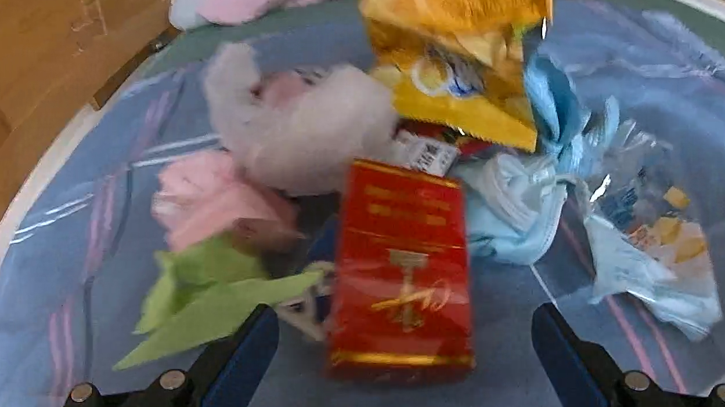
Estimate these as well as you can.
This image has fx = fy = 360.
Nudge the light blue mask a little rightward in the picture: are the red packet at (401, 269) and the light blue mask then further apart or closer together?
[A] further apart
[B] closer together
[A] further apart

To swap the red packet at (401, 269) and the light blue mask, which way should someone at the camera slide the red packet at (401, 269), left or right?
[A] left
[B] right
[B] right

